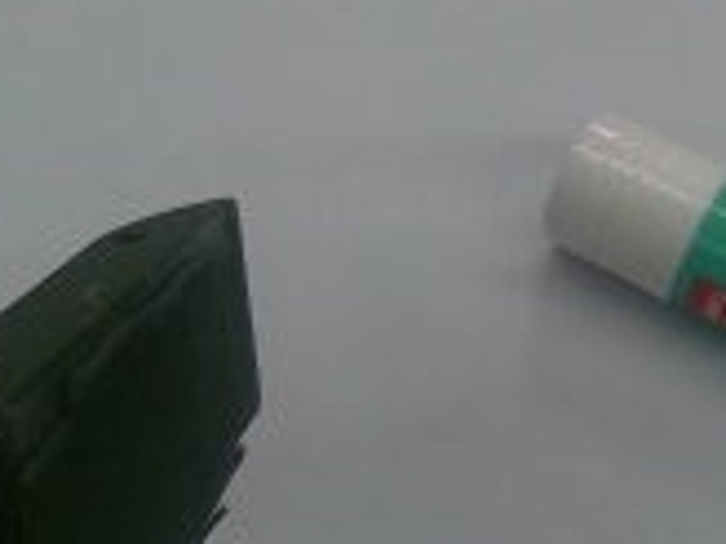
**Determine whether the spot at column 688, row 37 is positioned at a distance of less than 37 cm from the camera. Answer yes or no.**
Yes.

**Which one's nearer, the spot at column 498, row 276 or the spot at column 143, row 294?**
The spot at column 143, row 294.

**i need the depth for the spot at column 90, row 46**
22.1 cm.

